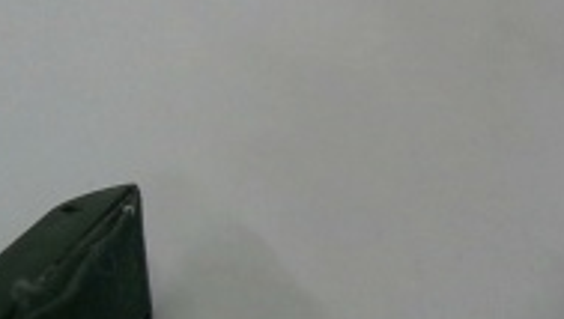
Along the viewing direction, how far away is point (144, 102)? (Unit: cm) 12.7
Point (117, 141) is less than 20 cm from camera, true? yes
Depth of point (222, 156) from the viewer? (Unit: cm) 12.0
What's the camera's distance to point (392, 156)? (Unit: cm) 11.6
How far from the camera would you say point (332, 120) is? (Unit: cm) 12.1
I'd like the distance from the camera to point (368, 147). (Unit: cm) 11.7
Need depth of point (195, 46) from the camera. (Unit: cm) 13.3
How far off is point (368, 147) from point (144, 102)? (Unit: cm) 4.3
